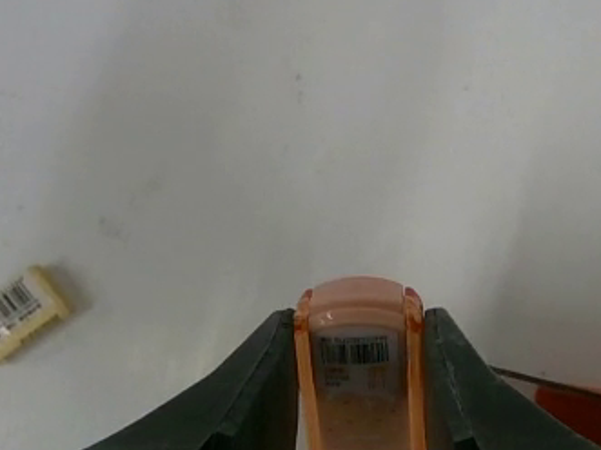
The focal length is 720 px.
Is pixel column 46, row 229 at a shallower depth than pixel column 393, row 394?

no

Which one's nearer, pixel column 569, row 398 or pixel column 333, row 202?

pixel column 569, row 398

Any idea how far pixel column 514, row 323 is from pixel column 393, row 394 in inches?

around 6.5in

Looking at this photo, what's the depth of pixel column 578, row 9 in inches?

around 12.3in

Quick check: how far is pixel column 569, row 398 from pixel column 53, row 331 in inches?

around 7.6in

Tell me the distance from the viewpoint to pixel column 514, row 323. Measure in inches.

around 11.3in

